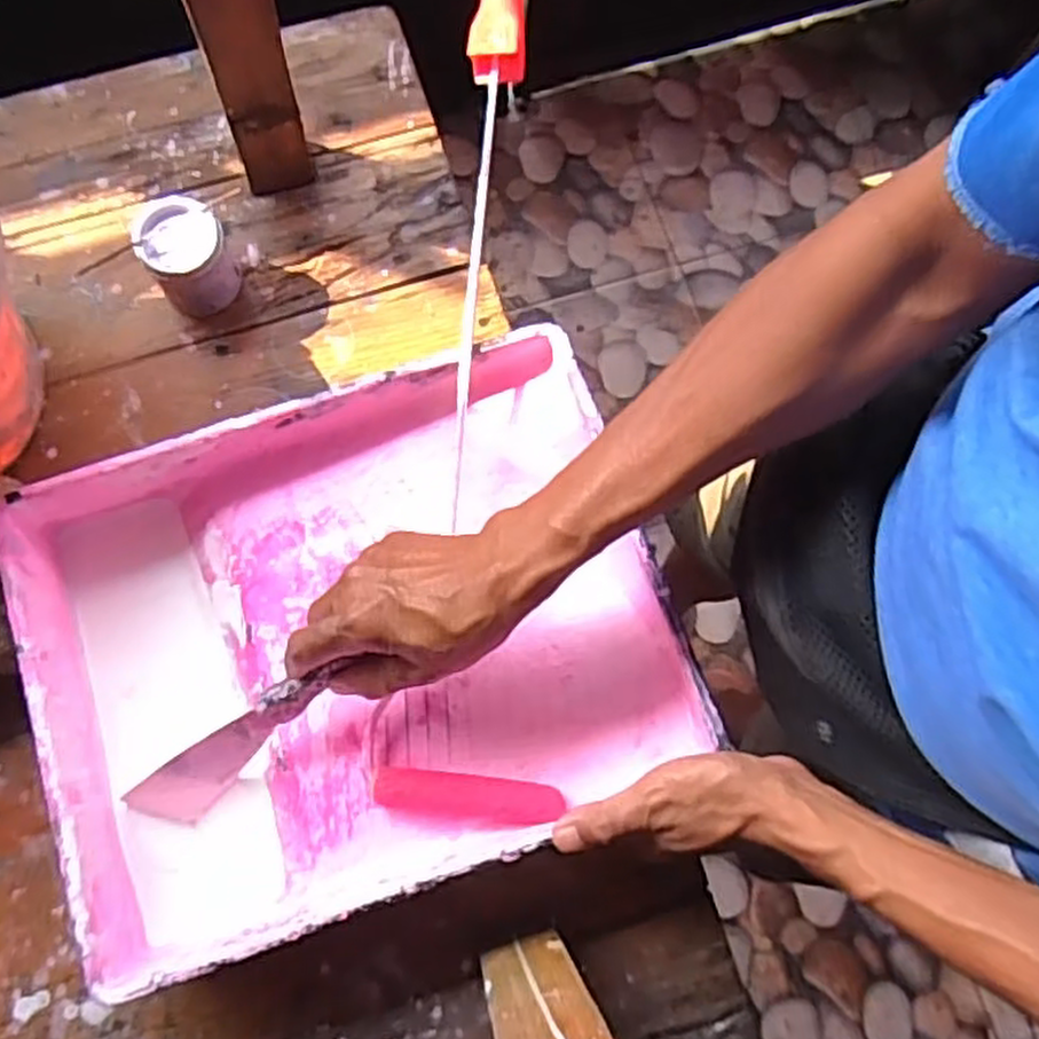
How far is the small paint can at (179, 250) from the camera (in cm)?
57.5
